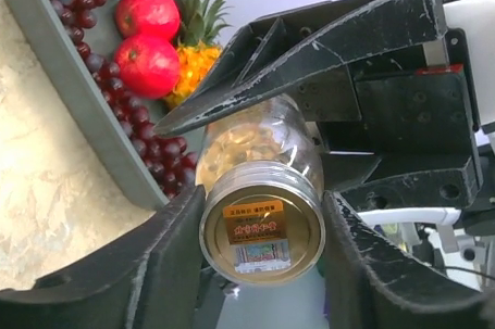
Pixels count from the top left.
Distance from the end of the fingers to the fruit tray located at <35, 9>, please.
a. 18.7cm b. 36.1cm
b.
